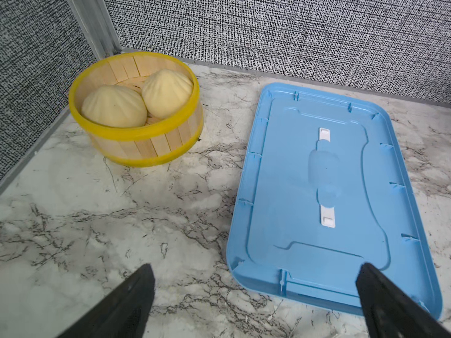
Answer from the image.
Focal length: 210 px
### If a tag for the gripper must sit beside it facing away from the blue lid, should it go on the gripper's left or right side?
Left

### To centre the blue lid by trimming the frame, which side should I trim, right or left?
Left

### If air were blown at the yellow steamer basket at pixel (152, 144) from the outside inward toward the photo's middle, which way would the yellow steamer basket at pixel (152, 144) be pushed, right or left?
Right

